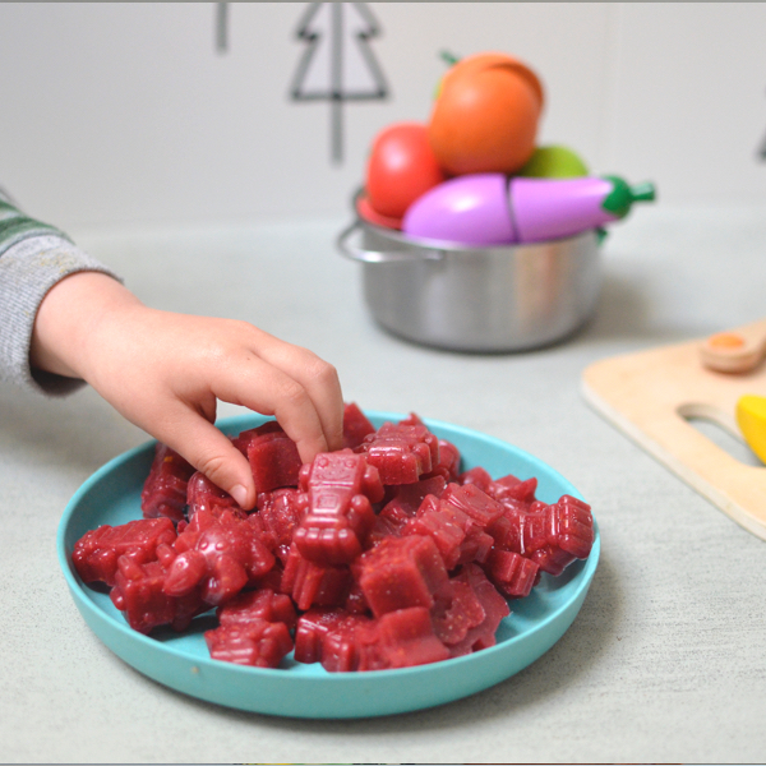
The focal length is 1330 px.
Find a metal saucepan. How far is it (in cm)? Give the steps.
Pixel: (475, 287)
Endpoints: (340, 249), (595, 298)
Span in the image = sqrt((595 - 340)^2 + (298 - 249)^2) = 260 px
True span: about 12.2 cm
Distance = focal length * true span / span in the image = 1330 * 12.2 / 260 = 62.4 cm
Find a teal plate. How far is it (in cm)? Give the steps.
Pixel: (299, 677)
Endpoints: (73, 596), (575, 615)
Span in the image = sqrt((575 - 73)^2 + (615 - 596)^2) = 502 px
True span: about 15.5 cm
Distance = focal length * true span / span in the image = 1330 * 15.5 / 502 = 41.1 cm
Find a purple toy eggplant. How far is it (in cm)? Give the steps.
Pixel: (518, 208)
Endpoints: (404, 218), (651, 198)
Span in the image = sqrt((651 - 404)^2 + (218 - 198)^2) = 248 px
True span: about 11.2 cm
Distance = focal length * true span / span in the image = 1330 * 11.2 / 248 = 60.1 cm
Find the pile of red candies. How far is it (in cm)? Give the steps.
Pixel: (337, 549)
Endpoints: (73, 561), (590, 538)
Span in the image = sqrt((590 - 73)^2 + (561 - 538)^2) = 518 px
True span: about 16.8 cm
Distance = focal length * true span / span in the image = 1330 * 16.8 / 518 = 43.1 cm
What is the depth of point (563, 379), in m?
0.616
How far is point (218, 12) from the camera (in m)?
0.813
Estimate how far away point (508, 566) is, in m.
0.438
